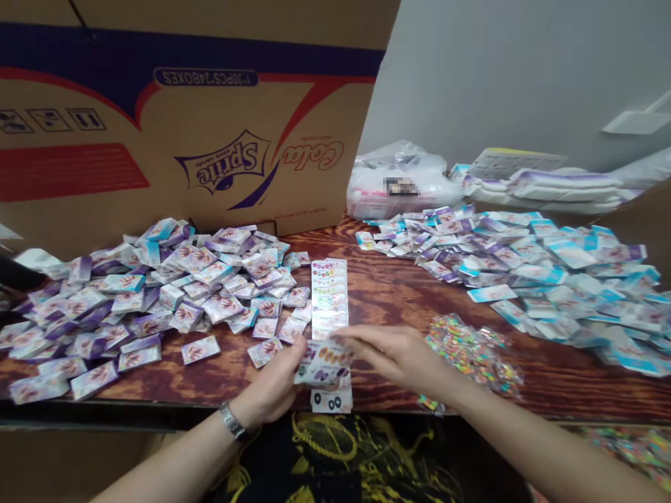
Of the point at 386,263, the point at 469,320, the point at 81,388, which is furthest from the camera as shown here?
the point at 386,263

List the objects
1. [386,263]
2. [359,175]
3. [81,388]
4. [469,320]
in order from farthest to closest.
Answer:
1. [359,175]
2. [386,263]
3. [469,320]
4. [81,388]

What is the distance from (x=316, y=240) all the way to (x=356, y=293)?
0.247m

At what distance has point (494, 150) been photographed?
0.694 metres

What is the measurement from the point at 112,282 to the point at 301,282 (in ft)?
1.223

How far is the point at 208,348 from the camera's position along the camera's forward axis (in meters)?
0.361

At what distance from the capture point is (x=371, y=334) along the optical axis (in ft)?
0.794

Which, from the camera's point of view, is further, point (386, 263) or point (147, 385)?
point (386, 263)

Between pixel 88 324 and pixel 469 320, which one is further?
pixel 469 320

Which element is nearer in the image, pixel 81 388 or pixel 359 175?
pixel 81 388

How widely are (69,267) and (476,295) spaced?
0.873 m

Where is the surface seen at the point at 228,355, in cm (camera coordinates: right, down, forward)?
(-19.6, 25.4, 37.1)

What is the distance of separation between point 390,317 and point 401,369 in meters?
0.271

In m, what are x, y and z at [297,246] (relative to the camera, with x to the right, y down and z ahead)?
(-0.114, -0.020, 0.627)

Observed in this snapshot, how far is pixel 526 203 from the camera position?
0.712 m

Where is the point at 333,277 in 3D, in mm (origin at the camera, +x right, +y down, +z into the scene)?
(-9, 83, 522)

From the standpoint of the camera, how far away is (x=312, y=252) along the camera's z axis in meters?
0.621

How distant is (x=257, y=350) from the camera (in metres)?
0.362

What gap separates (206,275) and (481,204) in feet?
2.589

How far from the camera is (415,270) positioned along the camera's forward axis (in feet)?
2.048

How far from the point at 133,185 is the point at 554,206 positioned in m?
1.025

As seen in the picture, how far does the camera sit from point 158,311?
1.202 ft

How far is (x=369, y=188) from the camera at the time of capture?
0.687 meters
